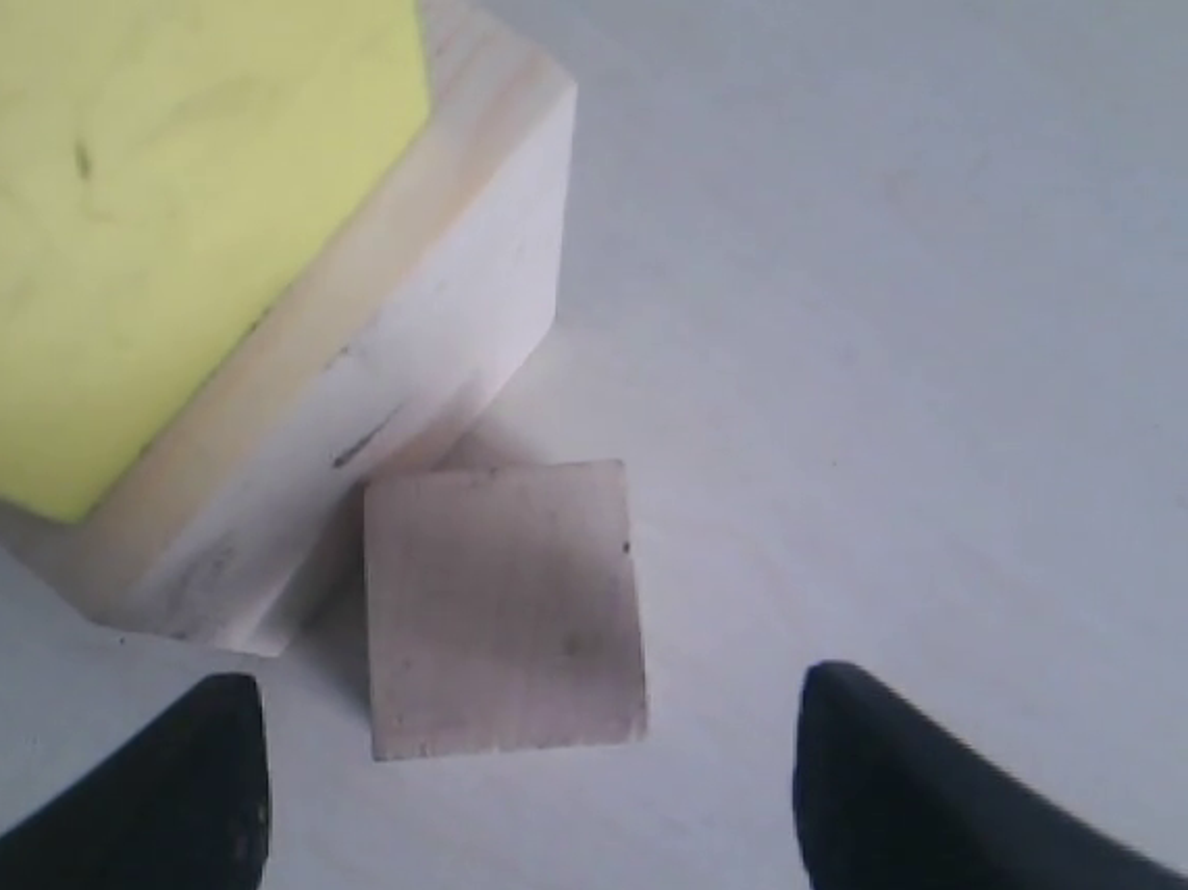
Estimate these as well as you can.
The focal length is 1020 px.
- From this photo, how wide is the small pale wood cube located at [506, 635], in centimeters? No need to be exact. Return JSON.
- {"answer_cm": 4}
